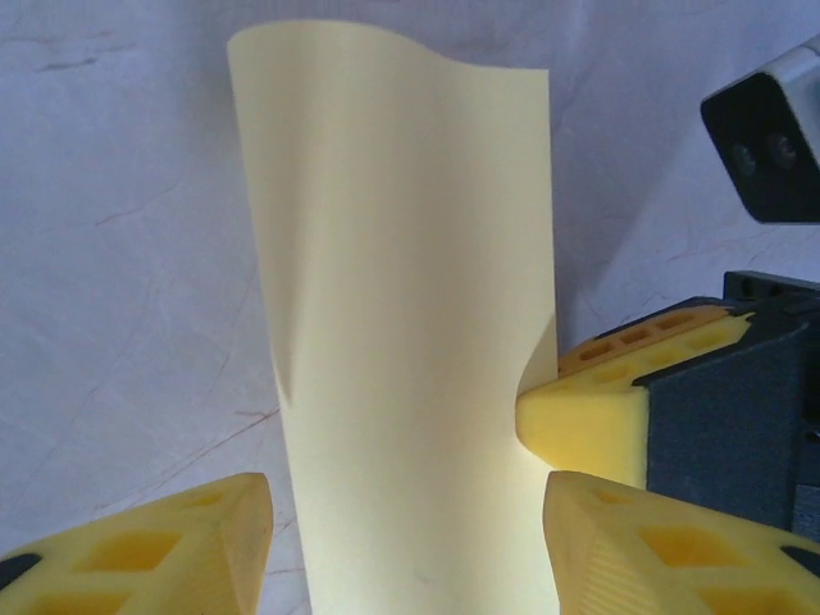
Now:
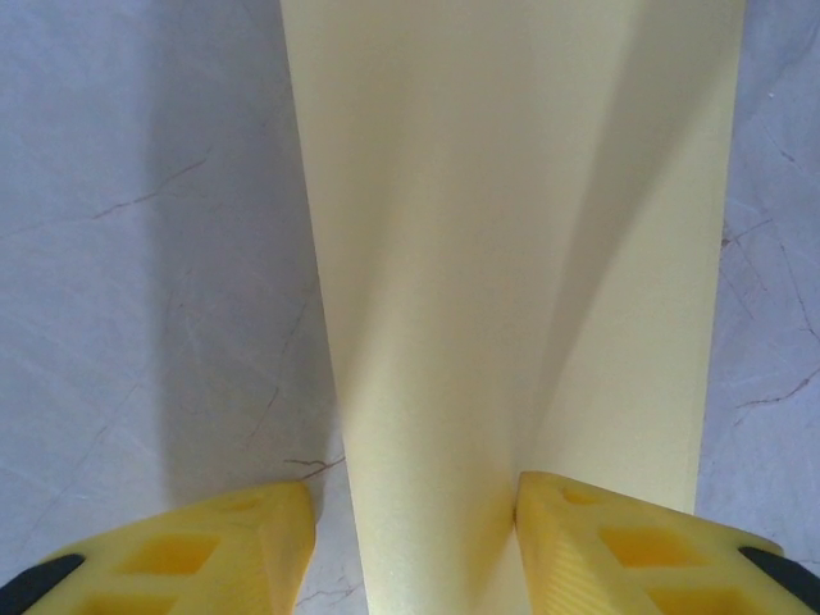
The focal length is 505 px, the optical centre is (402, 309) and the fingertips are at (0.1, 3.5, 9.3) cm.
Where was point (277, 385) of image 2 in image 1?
[228, 352]
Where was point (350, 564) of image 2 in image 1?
[285, 499]
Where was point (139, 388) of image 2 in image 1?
[123, 355]
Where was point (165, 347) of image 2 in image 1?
[145, 322]
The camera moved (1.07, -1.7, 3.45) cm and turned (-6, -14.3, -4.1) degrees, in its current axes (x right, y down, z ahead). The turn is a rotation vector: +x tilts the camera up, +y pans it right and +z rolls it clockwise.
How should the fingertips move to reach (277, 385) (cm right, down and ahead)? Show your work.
Match in image 1: (228, 352)
Lens distortion: small
With the camera's turn undone = (228, 352) rotated by (6, 14.3, 4.1) degrees = (360, 290)
Parallax in y = 290 − 385 = -95 px
Pixels from centre = 290 − 309 = -19 px
Depth = (focal length × move down − pixels from centre × move ahead) ÷ parallax = (505 × (-1.7) − (-19) × 3.45) ÷ (-95) = (-858.5 − (-65.55)) ÷ (-95) = -792.95 ÷ (-95) = 8.3 cm
Right of the camera = (x − centre x) × depth ÷ focal length = (277 − 402) × 8.3 ÷ 505 = -2.1 cm
Down from the camera = (y − centre y) × depth ÷ focal length = (385 − 309) × 8.3 ÷ 505 = 1.2 cm
Offset = (right, down, depth) − fingertips = (-2.1, 1.2, 8.3) − (0.1, 3.5, 9.3) = (-2.2, -2.3, -1.0) cm
Between the fingers? no
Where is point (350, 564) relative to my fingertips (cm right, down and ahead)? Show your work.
Match in image 1: (285, 499)
Lens distortion: small
With the camera's turn undone = (285, 499) rotated by (6, 14.3, 4.1) degrees = (404, 432)
Parallax in y = 432 − 564 = -132 px
Pixels from centre = 432 − 309 = 123 px
Depth = (focal length × move down − pixels from centre × move ahead) ÷ parallax = (505 × (-1.7) − 123 × 3.45) ÷ (-132) = (-858.5 − 424.35) ÷ (-132) = -1282.85 ÷ (-132) = 9.7 cm
Right of the camera = (x − centre x) × depth ÷ focal length = (350 − 402) × 9.7 ÷ 505 = -1.0 cm
Down from the camera = (y − centre y) × depth ÷ focal length = (564 − 309) × 9.7 ÷ 505 = 4.9 cm
Offset = (right, down, depth) − fingertips = (-1.0, 4.9, 9.7) − (0.1, 3.5, 9.3) = (-1.1, 1.4, 0.4) cm
Between the fingers? maybe
